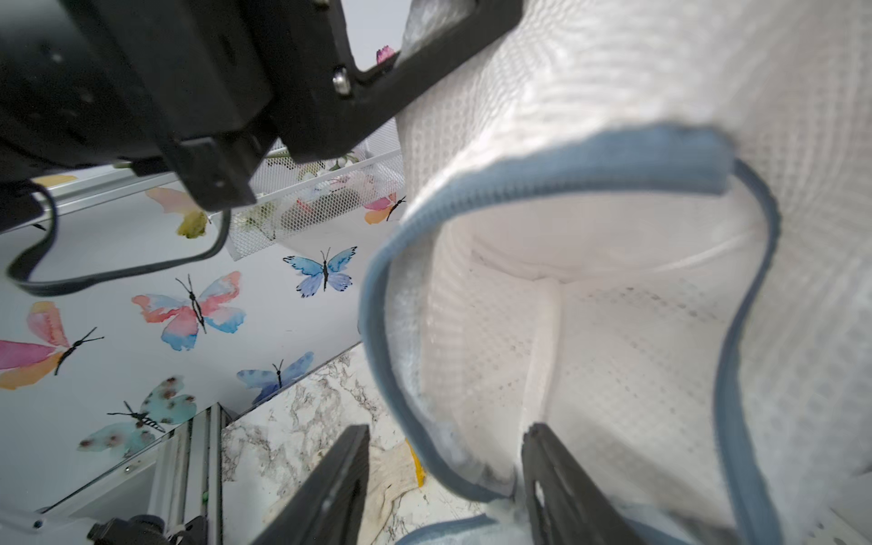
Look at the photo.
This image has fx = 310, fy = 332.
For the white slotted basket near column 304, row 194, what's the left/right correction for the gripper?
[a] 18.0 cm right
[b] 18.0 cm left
b

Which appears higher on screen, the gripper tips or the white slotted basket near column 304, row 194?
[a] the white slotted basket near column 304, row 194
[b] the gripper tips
a

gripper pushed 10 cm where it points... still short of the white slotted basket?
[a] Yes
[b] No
a

